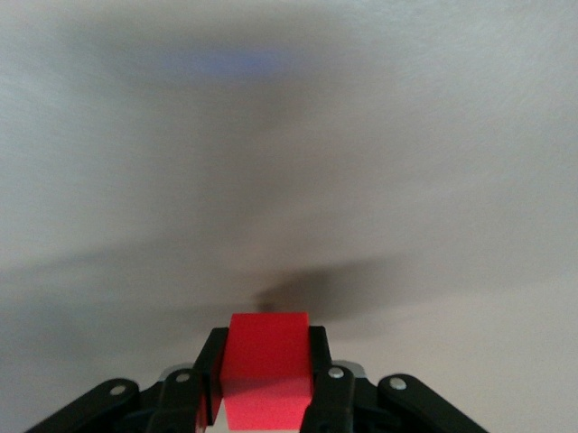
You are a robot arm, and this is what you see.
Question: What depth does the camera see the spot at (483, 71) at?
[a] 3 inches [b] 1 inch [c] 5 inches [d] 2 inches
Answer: c

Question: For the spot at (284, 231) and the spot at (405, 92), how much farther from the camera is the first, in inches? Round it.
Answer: 1 inch.

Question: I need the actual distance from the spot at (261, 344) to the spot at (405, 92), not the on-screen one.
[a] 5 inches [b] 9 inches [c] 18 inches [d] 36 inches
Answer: a

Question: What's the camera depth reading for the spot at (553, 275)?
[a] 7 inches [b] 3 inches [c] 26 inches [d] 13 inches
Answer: a

